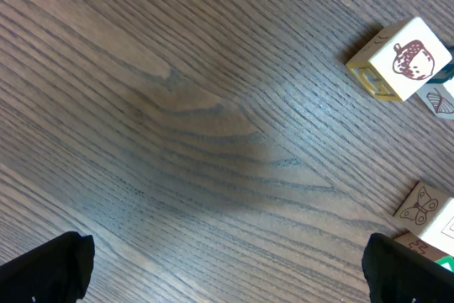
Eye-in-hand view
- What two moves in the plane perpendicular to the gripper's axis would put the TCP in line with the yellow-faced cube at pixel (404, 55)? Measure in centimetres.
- Right 9.5 centimetres, up 5.6 centimetres
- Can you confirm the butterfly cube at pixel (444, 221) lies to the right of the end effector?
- Yes
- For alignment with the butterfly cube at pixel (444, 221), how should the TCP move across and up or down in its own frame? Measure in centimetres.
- Right 13.3 centimetres, down 3.4 centimetres
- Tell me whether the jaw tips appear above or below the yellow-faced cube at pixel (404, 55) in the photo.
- Below
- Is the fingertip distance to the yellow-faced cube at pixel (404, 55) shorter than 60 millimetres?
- No
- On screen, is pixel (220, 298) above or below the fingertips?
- Below
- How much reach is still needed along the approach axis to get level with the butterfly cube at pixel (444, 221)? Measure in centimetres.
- 5.4 centimetres
